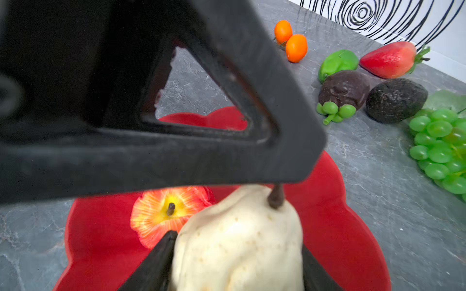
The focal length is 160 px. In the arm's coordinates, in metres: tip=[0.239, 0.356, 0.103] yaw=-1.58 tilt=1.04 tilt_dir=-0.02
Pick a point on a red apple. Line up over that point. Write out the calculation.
Red apple: pixel (166, 211)
Where the gripper would land: (225, 237)
Gap right in the image ≈ -0.045 m
Gap up in the image ≈ 0.019 m
Image right, in the arm's axes = (cos(yaw), sin(yaw)) = (cos(-1.58), sin(-1.58)) = (-0.009, -1.000)
Image up, in the arm's axes = (-sin(yaw), cos(yaw)) = (1.000, -0.009)
Move = gap right × image right + gap up × image up = -0.045 × (-0.009, -1.000) + 0.019 × (1.000, -0.009) = (0.019, 0.045) m
New position = tip + move = (0.239, 0.356) + (0.019, 0.045) = (0.258, 0.401) m
Length of the move = √(0.019² + 0.045²) = 0.049 m
Lined up already (within 0.02 m)? 0.049 ≥ 0.02, so no
